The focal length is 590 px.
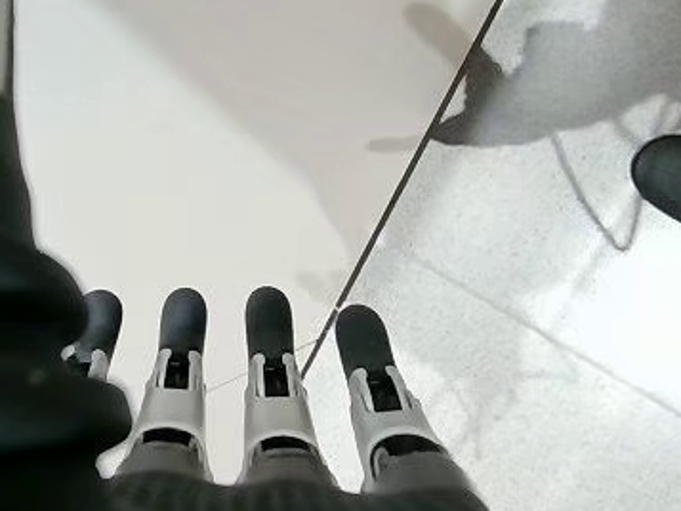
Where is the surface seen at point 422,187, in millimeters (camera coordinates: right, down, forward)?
(85, -75, 678)

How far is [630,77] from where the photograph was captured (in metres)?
0.610

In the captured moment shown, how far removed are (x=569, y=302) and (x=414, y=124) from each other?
0.798 feet

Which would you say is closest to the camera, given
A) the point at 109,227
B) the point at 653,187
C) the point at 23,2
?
the point at 23,2

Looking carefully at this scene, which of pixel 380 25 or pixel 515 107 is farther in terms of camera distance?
pixel 515 107

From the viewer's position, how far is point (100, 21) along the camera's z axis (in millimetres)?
202

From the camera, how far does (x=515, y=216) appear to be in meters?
0.657

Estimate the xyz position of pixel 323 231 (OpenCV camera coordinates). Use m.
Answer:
(-0.014, -0.020, 0.494)

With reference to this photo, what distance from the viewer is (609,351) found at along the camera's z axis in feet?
2.147

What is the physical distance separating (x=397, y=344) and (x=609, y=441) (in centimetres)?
20.1

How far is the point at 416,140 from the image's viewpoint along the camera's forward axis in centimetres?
56.9

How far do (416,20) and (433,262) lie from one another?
311mm

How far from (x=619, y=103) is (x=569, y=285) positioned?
17.5 cm

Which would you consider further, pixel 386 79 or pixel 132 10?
pixel 386 79

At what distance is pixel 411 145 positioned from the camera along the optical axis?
56.3cm

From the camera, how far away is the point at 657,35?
59.9cm

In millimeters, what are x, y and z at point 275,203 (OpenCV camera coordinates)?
(-43, -35, 398)

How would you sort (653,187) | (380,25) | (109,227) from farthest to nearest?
(653,187) → (380,25) → (109,227)

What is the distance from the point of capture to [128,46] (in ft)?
0.720

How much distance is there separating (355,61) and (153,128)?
0.176 meters

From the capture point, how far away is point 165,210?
296mm

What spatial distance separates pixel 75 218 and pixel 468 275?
49.8 centimetres
